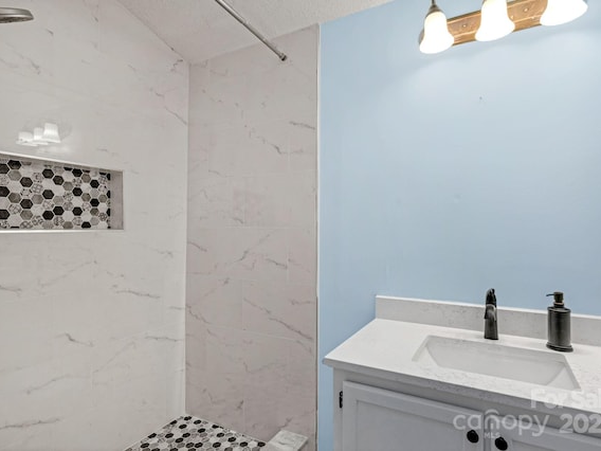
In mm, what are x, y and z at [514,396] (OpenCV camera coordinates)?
(551, 440, 894)

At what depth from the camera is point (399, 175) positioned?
5.29 feet

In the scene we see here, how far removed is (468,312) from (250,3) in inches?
69.9

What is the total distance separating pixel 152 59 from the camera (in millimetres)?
2016

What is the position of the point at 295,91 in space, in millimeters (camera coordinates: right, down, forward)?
(-26, -718, 1870)

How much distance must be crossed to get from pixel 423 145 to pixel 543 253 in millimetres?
643

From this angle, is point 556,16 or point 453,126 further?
point 453,126

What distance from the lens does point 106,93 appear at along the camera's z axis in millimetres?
1787

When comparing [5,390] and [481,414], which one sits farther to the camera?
[5,390]

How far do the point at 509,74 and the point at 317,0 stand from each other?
94 centimetres

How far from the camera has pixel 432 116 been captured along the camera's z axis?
5.07ft

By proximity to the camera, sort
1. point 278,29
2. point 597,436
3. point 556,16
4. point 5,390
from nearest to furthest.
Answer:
point 597,436, point 556,16, point 5,390, point 278,29

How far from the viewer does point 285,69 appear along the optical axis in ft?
6.25

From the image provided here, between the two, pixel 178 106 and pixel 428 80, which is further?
pixel 178 106

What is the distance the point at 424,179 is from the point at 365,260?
18.3 inches

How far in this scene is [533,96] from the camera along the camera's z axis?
1361mm

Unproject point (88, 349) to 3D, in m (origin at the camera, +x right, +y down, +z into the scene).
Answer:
(-1.04, 0.61, 1.71)

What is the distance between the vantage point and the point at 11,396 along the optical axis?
1441 millimetres

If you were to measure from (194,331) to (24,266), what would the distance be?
3.31 ft

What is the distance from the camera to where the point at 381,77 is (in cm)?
166

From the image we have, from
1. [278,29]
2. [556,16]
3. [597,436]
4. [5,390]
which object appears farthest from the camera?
[278,29]

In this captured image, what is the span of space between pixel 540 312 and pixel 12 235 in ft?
6.99

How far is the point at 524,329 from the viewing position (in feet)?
4.43
